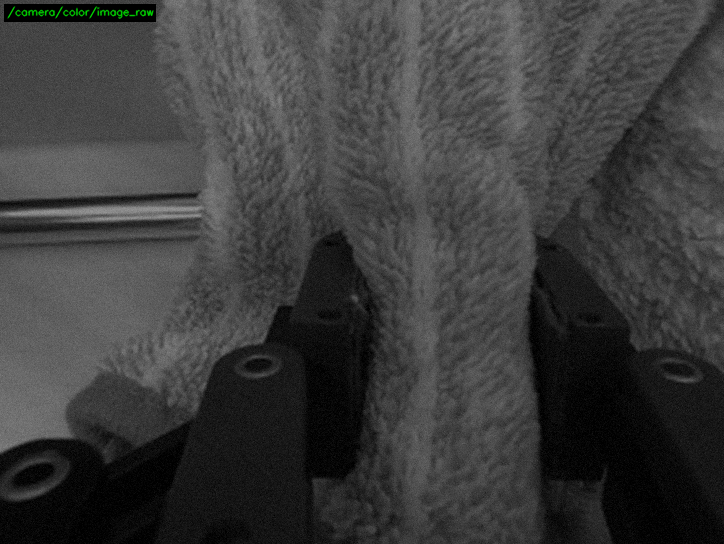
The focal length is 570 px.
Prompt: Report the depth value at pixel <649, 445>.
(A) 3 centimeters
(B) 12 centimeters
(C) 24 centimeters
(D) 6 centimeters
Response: (D)

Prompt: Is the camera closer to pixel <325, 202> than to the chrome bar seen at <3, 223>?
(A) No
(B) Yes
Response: (B)

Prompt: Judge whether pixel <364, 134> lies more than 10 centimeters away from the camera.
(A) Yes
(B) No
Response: (B)

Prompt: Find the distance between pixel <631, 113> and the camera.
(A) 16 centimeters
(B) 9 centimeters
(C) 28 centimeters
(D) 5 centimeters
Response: (B)

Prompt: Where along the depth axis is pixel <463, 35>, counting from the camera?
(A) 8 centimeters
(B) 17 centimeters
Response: (A)

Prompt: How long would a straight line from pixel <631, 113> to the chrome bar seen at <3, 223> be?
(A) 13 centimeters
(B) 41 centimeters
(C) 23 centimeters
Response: (A)

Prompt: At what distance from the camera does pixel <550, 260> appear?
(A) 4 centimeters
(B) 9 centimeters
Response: (B)

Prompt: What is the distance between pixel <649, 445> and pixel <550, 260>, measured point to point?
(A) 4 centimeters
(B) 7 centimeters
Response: (A)

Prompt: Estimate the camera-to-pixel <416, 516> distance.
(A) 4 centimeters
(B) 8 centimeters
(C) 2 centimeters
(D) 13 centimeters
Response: (B)

